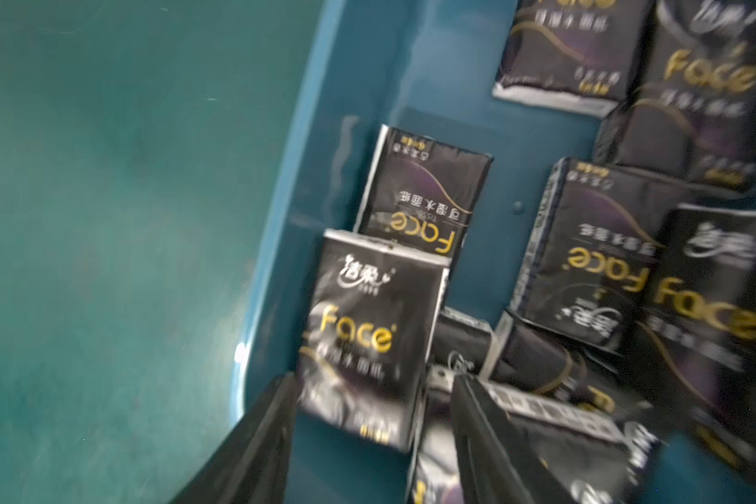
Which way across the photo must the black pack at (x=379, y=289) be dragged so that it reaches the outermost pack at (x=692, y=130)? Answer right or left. right
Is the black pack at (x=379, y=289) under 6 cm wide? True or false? true
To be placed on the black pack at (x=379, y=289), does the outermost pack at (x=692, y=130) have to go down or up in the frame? down
